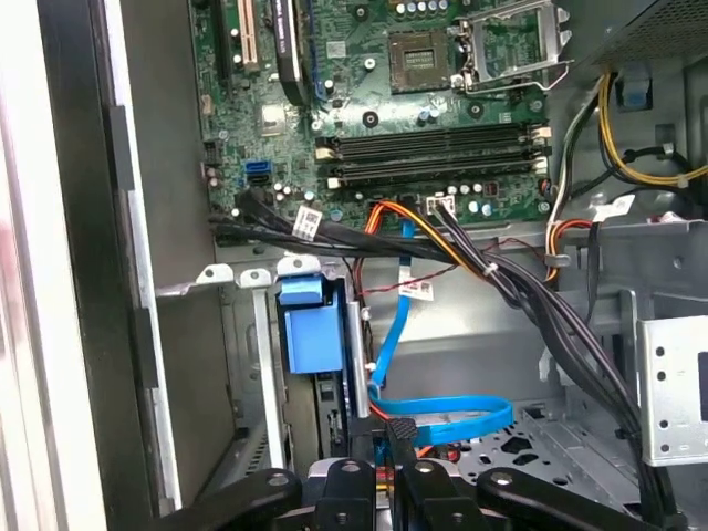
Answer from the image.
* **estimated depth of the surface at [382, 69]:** 31 centimeters
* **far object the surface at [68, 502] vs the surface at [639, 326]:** the surface at [68, 502]
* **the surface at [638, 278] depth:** 23 centimeters
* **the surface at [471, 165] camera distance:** 30 centimeters
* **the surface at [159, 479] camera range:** 17 centimeters
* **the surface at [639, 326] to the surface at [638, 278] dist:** 6 centimeters
